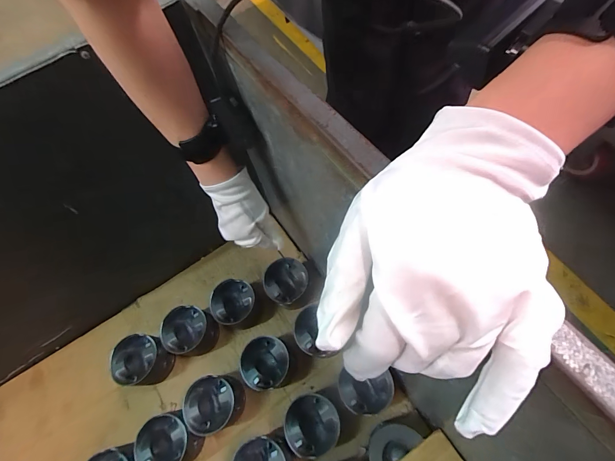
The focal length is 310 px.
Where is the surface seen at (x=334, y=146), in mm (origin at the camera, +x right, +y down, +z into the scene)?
(20, -61, 223)

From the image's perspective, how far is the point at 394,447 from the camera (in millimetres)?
451

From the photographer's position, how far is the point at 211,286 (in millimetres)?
685

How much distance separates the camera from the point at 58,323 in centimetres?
59.9

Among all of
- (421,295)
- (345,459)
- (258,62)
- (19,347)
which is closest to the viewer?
(421,295)

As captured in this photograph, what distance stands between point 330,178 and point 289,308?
0.438 m

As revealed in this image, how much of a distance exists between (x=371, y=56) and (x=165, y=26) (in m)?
0.264

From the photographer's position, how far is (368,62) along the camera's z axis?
432 mm

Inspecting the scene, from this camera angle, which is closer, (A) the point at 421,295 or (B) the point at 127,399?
(A) the point at 421,295

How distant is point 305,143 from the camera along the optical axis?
0.269 meters

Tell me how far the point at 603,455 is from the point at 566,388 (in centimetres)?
4.1

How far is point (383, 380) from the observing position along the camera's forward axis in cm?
49.3

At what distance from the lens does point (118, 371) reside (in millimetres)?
547

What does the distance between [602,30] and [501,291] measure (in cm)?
12.0

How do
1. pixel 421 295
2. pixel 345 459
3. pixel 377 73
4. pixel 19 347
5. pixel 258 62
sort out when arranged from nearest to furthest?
pixel 421 295 < pixel 258 62 < pixel 377 73 < pixel 345 459 < pixel 19 347

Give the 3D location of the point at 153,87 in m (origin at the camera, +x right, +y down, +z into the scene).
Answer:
(-0.153, -0.143, 0.307)

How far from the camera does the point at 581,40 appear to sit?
0.449 ft

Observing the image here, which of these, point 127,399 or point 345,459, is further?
point 127,399

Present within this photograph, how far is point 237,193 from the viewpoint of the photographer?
1.381 ft

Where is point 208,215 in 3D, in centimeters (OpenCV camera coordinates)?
(-21.5, -3.3, 66.9)

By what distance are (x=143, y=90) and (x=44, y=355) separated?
2.043 ft

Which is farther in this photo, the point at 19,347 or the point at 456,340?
the point at 19,347

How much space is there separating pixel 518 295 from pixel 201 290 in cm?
65.1
